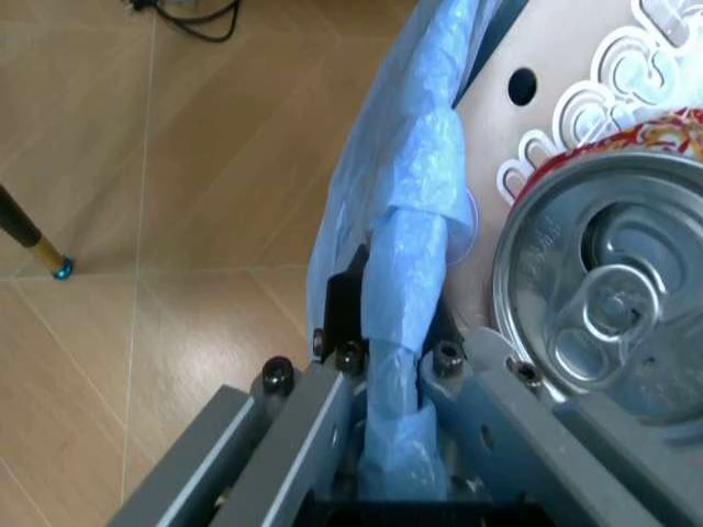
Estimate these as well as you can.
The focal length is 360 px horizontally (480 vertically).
What's the range from the camera to point 209,264 (centimetres)? No need to be exact. Answer in JSON.
Answer: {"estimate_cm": 64}
Point 53,453 is how far from the camera (centimetres)? No need to be exact. Answer in JSON.
Answer: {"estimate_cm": 55}
is the camera less than 44 centimetres away from point 240,82
Answer in JSON.
Answer: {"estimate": false}
I need to know: is point 155,246 nearer the camera than point 548,158 is? Answer in JSON.
Answer: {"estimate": false}
Along the viewing direction, how far away is point 621,68 (centimetres)? No need to be exact. Answer in JSON.
Answer: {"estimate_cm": 12}
